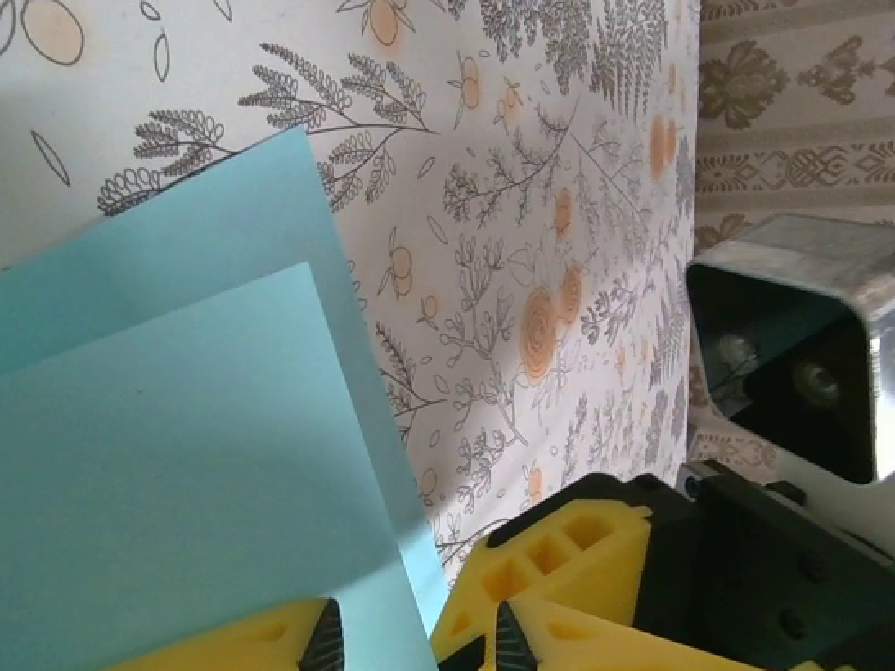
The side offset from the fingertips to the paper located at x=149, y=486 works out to 3.4 cm left.
